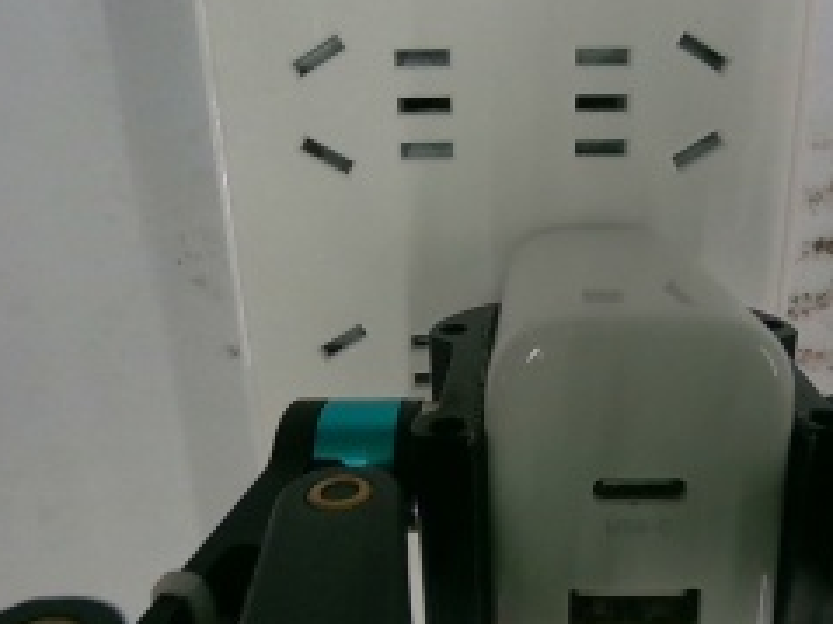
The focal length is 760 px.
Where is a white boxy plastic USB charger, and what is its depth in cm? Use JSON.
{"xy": [643, 371], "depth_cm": 7.3}
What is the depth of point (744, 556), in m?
0.079
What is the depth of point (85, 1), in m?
0.126
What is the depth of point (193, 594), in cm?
6.6
